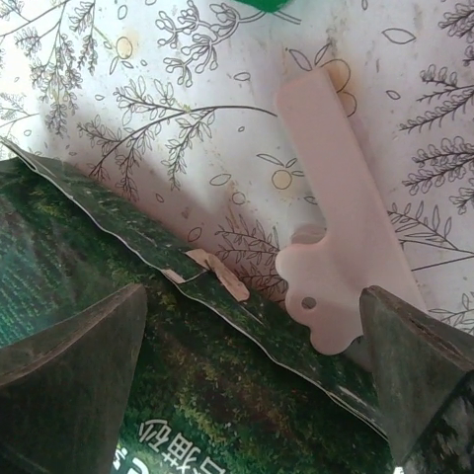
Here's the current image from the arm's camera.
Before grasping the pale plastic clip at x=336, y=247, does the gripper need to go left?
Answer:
Nope.
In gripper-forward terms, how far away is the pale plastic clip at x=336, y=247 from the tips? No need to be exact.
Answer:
0.02 metres more.
